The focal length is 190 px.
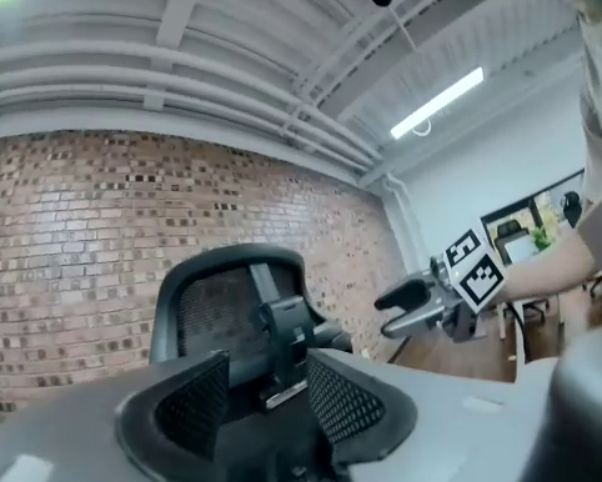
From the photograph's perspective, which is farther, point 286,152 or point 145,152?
point 286,152

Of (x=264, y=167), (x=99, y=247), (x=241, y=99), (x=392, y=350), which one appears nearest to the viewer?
(x=99, y=247)

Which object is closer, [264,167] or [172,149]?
[172,149]

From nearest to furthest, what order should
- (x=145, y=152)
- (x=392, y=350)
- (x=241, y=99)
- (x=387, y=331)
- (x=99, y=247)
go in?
1. (x=387, y=331)
2. (x=99, y=247)
3. (x=145, y=152)
4. (x=241, y=99)
5. (x=392, y=350)

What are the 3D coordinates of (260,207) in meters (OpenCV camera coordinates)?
(-0.306, -0.258, 1.417)

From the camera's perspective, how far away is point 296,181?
6.189 feet

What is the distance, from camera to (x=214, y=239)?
106.4cm

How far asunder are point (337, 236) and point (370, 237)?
0.806 m

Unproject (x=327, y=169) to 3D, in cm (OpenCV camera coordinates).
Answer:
(36.3, -94.0, 244.4)

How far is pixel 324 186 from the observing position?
2.232m

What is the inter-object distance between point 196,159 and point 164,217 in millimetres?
550

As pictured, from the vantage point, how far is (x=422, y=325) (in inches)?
8.80

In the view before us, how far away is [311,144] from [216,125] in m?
0.975

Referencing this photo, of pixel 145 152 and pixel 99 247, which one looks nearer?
pixel 99 247

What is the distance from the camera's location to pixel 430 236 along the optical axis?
2821mm

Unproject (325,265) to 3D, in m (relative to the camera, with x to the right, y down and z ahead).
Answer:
(0.221, 0.216, 1.692)

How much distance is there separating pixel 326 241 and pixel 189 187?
1.276 meters

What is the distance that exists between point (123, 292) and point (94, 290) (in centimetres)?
14.2

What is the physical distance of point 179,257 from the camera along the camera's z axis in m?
0.876

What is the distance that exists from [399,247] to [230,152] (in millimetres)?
3161

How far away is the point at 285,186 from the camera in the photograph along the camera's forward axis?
1727mm

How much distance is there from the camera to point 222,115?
148.1 cm

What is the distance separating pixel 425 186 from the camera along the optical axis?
285.9 centimetres
